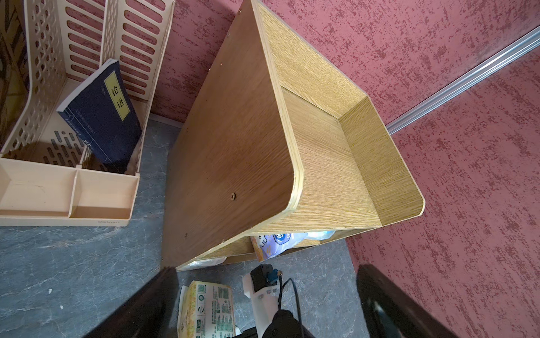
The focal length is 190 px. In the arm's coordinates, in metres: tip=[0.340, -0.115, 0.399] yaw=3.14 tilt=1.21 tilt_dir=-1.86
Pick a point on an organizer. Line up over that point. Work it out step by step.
Organizer: pixel (59, 188)
Going straight down, the gripper lands at: (139, 307)
Error right in the picture ~ -0.180 m
Error up in the picture ~ 0.150 m
Picture right, in the arm's axes = (cos(yaw), sin(yaw)) = (cos(3.14), sin(3.14)) = (-1.000, 0.002)
Picture up, in the arm's axes = (-sin(yaw), cos(yaw)) = (-0.002, -1.000)
Move = error right * picture right + error up * picture up = -0.180 * (-1.000, 0.002) + 0.150 * (-0.002, -1.000) = (0.180, -0.150) m
Target = tip + move = (0.340, -0.115) + (0.180, -0.150) = (0.520, -0.265) m
Length of the move = sqrt(0.180**2 + (-0.150)**2) = 0.234 m
Lined up before moving (within 0.02 m)? 0.234 >= 0.02, so no
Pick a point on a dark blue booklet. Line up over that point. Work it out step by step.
Dark blue booklet: pixel (96, 109)
Going straight down, the gripper lands at: (139, 307)
Error right in the picture ~ -0.172 m
Error up in the picture ~ 0.247 m
Picture right, in the arm's axes = (cos(yaw), sin(yaw)) = (cos(3.14), sin(3.14)) = (-1.000, 0.002)
Picture up, in the arm's axes = (-sin(yaw), cos(yaw)) = (-0.002, -1.000)
Move = error right * picture right + error up * picture up = -0.172 * (-1.000, 0.002) + 0.247 * (-0.002, -1.000) = (0.172, -0.247) m
Target = tip + move = (0.340, -0.115) + (0.172, -0.247) = (0.512, -0.362) m
Length of the move = sqrt(0.172**2 + (-0.247)**2) = 0.301 m
Lined up before moving (within 0.02 m)? 0.301 >= 0.02, so no
